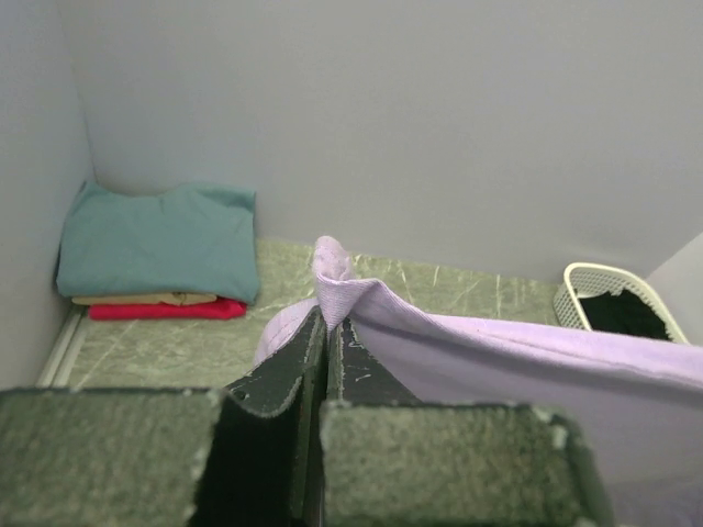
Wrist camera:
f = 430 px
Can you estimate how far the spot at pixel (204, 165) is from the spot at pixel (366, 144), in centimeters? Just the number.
28.5
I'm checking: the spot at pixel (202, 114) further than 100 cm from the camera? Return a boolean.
false
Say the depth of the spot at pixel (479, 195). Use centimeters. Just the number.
81.4
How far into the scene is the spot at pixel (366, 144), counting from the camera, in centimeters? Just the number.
72.8
